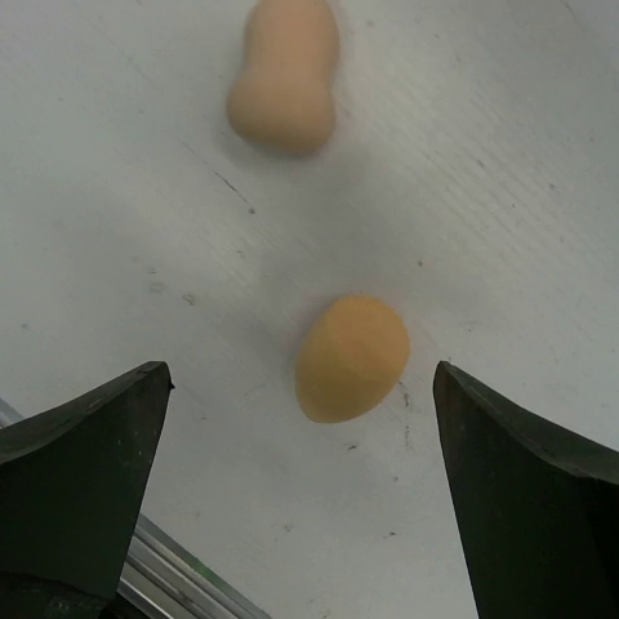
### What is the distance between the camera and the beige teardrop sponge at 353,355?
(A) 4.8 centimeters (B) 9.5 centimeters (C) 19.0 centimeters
C

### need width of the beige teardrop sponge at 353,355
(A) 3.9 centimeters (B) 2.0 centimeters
A

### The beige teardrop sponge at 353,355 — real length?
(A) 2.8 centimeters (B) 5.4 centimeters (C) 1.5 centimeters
B

